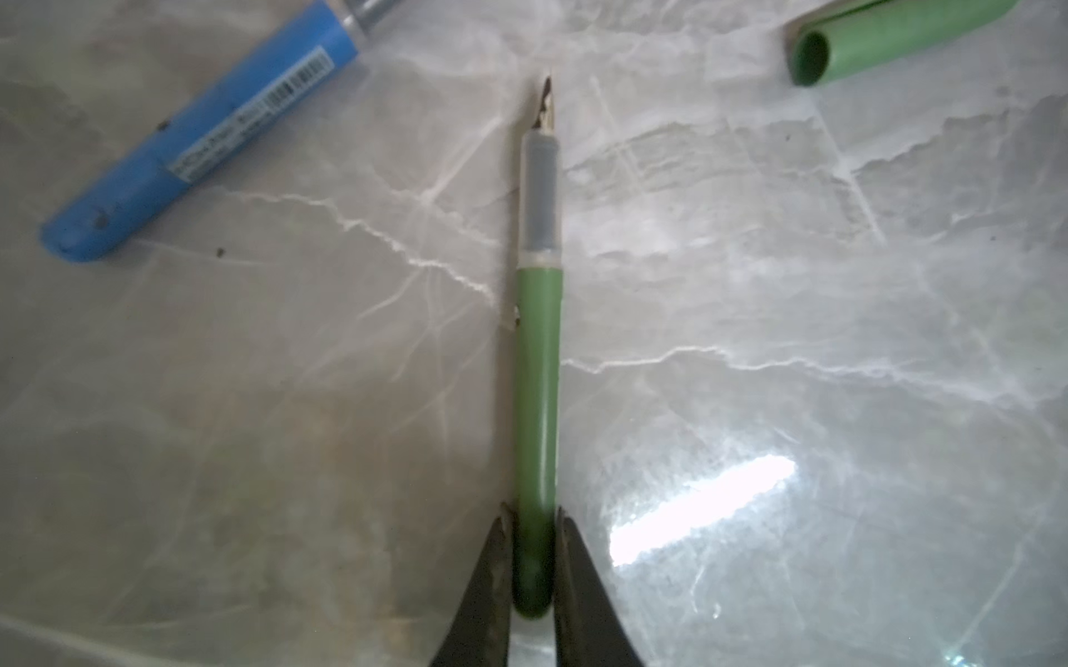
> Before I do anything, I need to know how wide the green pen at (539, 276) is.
11 mm
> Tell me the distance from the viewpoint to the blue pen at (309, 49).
85 mm
